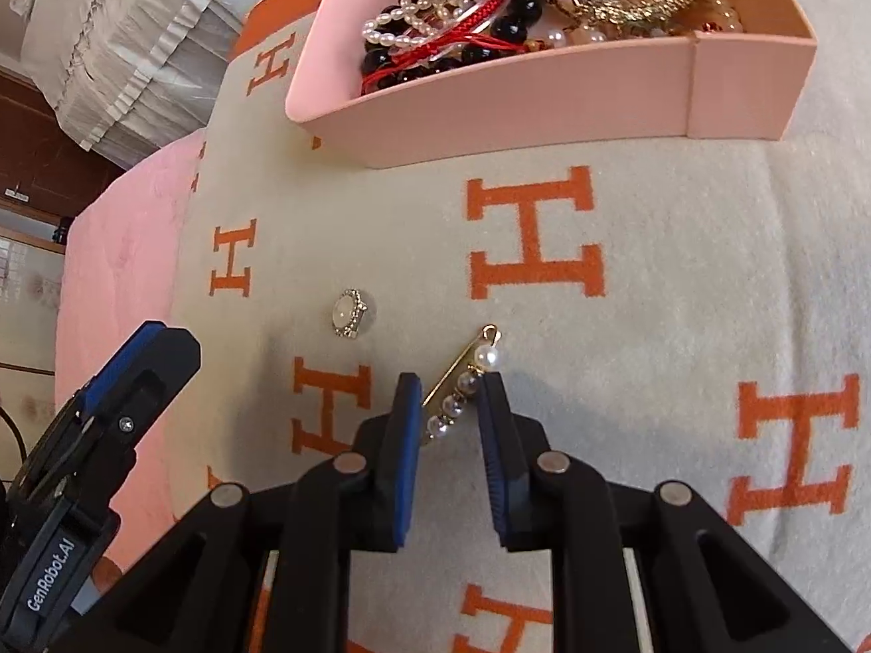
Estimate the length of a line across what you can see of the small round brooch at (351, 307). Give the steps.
Physical size ~ 2.1 cm
Opposite edges: (338, 336), (359, 290)
Size in the image = sqrt((359 - 338)**2 + (336 - 290)**2) = 51 px
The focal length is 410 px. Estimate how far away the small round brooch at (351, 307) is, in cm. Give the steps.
Distance = focal length * physical size / size in the image = 410 * 2.1 / 51 = 16.9 cm
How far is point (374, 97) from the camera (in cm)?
11.4
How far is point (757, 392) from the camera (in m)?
0.089
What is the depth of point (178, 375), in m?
0.111
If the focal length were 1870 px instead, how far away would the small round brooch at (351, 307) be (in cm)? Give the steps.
Distance = focal length * physical size / size in the image = 1870 * 2.1 / 51 = 77.0 cm
